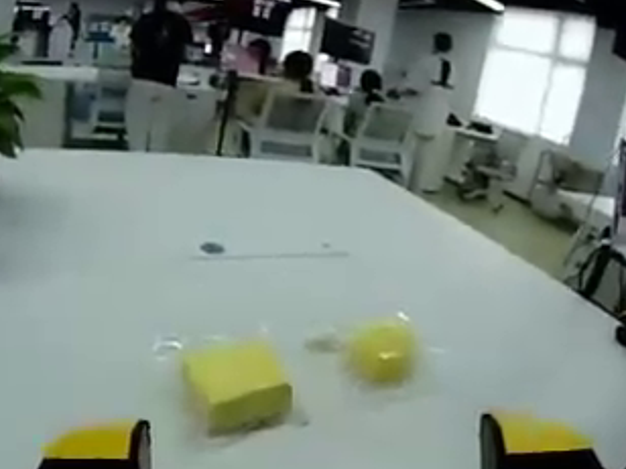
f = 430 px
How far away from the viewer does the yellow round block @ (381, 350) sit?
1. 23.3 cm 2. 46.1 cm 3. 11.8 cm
2.
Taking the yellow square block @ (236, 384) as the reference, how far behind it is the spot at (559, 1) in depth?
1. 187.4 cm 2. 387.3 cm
2.
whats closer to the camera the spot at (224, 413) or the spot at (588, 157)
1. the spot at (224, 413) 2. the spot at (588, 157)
1.
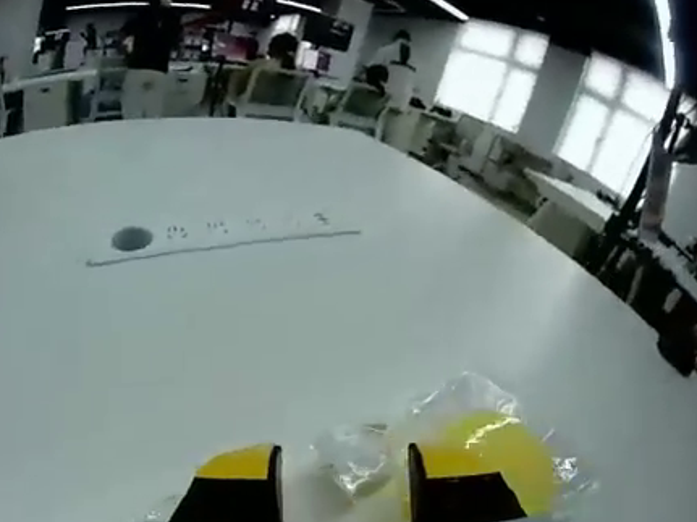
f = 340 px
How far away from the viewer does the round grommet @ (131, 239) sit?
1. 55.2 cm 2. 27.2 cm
2.
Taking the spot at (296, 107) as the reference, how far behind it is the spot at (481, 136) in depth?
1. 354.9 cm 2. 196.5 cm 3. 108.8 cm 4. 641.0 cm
2.
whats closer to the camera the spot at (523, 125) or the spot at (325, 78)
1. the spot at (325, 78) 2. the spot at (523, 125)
1.
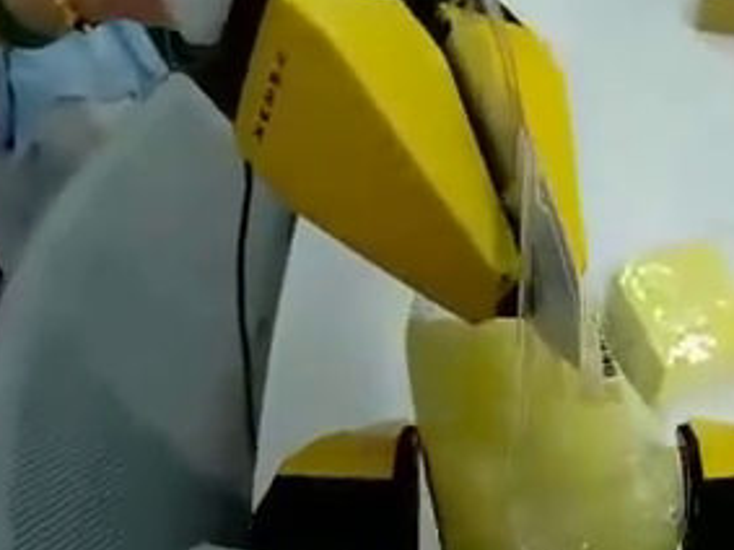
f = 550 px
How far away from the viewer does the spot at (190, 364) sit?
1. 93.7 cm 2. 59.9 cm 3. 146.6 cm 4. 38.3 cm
4.
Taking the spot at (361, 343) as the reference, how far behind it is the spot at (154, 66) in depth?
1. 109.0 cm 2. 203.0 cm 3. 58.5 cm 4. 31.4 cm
3.
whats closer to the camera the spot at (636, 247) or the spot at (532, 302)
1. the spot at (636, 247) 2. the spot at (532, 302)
2.
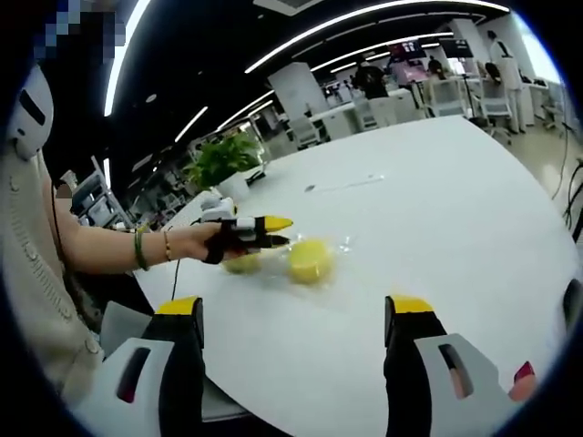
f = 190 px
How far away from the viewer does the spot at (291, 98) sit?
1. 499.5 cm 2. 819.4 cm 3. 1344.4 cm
1.
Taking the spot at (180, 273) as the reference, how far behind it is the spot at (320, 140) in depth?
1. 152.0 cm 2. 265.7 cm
2.
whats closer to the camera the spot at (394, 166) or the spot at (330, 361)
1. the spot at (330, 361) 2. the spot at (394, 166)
1.
